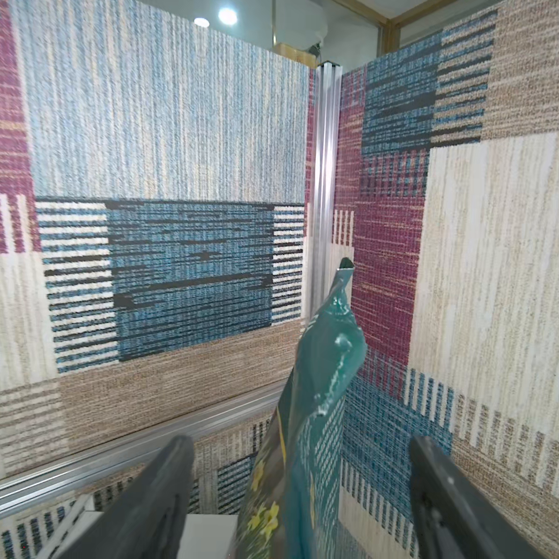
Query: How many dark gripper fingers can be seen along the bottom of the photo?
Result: There are two gripper fingers.
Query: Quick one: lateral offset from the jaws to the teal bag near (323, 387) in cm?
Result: right by 0.8 cm
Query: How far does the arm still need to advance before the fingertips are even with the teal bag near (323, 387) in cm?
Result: around 2.8 cm
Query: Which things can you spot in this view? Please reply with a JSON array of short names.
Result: ["teal bag", "gripper fingers", "patterned panels", "metal corner post", "metal rail", "white surface", "bright lights"]
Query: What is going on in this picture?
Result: A shiny teal bag stands upright between two dark gripper fingers, in front of a corner of panels covered in a striped patchwork pattern of blue, maroon, beige and cream.
